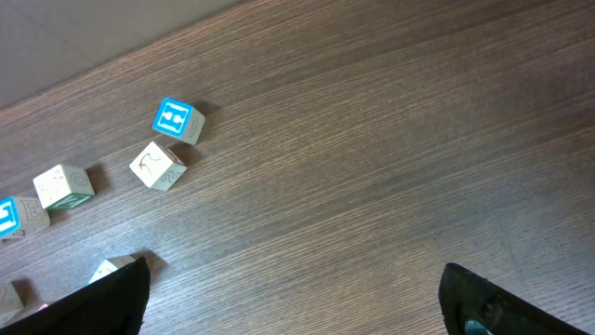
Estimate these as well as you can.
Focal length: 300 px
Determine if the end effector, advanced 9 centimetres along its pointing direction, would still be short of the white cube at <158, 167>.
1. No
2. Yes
2.

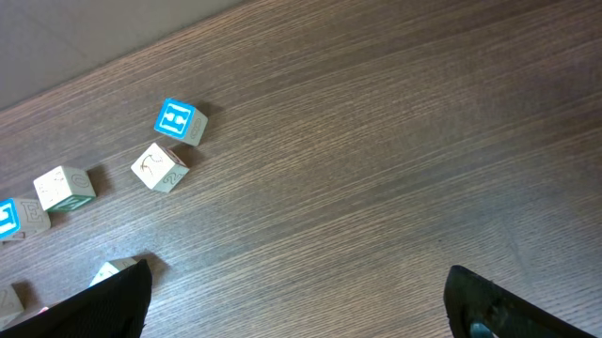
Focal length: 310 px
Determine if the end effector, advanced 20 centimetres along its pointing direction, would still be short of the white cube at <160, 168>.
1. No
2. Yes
1.

